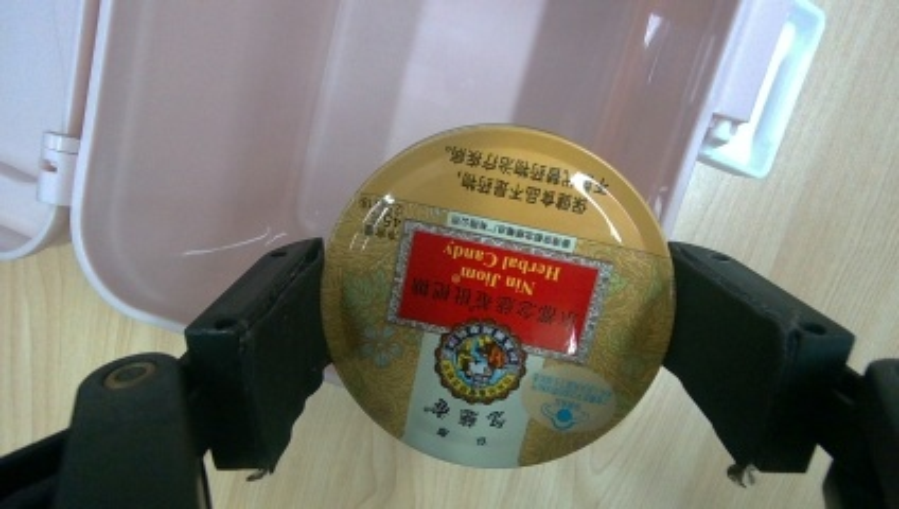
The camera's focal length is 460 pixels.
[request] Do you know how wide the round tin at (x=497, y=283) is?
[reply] Roughly 6.7cm.
